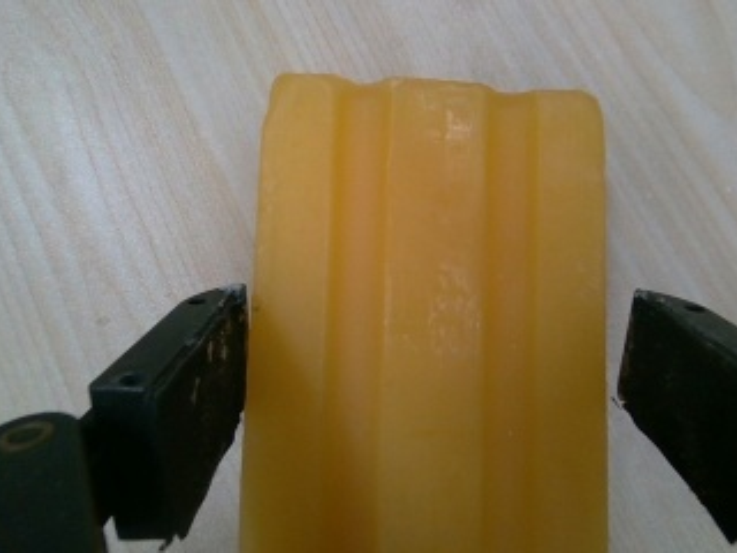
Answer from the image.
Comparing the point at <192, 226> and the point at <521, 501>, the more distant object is the point at <192, 226>.
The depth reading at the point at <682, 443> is 0.08 meters.
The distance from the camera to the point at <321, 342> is 0.10 meters.
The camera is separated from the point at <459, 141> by 0.10 meters.
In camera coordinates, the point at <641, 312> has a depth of 0.09 meters.
